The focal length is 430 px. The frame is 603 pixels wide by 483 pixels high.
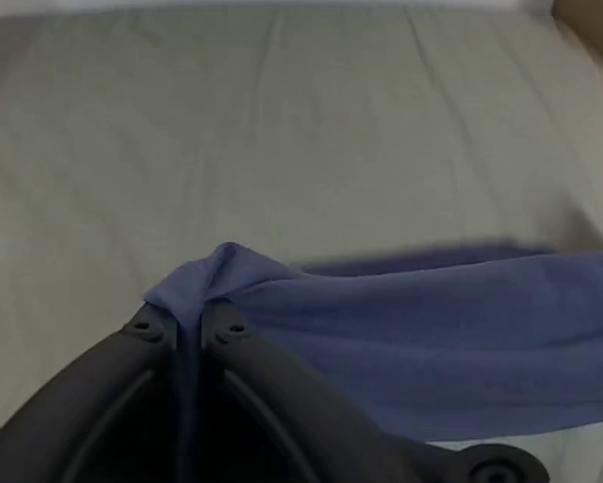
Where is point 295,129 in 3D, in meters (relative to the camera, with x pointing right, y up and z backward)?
(-0.006, 0.142, -0.546)

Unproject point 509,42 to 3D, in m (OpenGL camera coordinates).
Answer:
(0.458, 0.373, -0.795)

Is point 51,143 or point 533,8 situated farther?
point 533,8

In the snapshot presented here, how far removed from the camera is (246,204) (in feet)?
1.505

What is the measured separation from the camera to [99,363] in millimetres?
82

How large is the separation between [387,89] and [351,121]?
109 millimetres

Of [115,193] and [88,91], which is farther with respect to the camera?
[88,91]

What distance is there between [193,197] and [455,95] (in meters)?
0.437

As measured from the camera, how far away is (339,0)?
0.867m

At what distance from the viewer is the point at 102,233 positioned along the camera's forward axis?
408 millimetres

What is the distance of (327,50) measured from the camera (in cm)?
69.6

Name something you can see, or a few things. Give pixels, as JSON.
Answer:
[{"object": "cloth", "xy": [489, 329]}]

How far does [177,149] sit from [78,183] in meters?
0.127

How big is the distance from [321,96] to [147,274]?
36.1 centimetres

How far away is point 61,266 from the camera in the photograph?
1.237ft

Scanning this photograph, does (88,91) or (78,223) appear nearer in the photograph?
(78,223)

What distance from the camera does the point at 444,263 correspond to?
1.386ft

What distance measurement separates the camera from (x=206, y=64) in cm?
63.1
